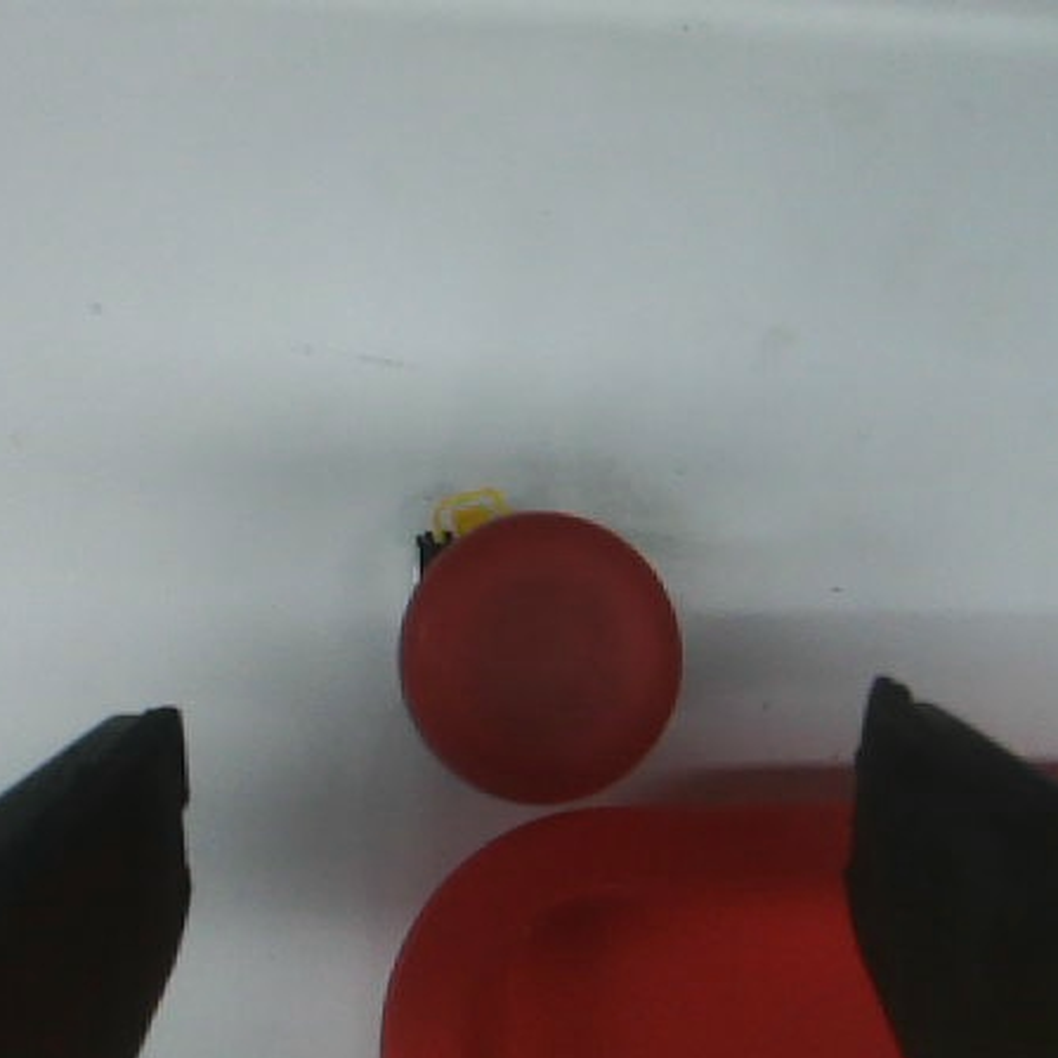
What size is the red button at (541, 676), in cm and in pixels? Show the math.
Actual size ≈ 3.9 cm
Endpoints: (541, 513), (541, 801)
Size in the image = 801 - 513 = 288 px
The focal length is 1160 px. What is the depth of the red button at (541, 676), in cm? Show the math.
Distance = focal length · actual size / size in the image = 1160 · 3.9 / 288 = 15.7 cm
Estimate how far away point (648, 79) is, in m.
0.244
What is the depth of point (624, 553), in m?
0.162
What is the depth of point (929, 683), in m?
0.238
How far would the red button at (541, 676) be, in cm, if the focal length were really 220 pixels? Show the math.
Distance = focal length · actual size / size in the image = 220 · 3.9 / 288 = 3.0 cm
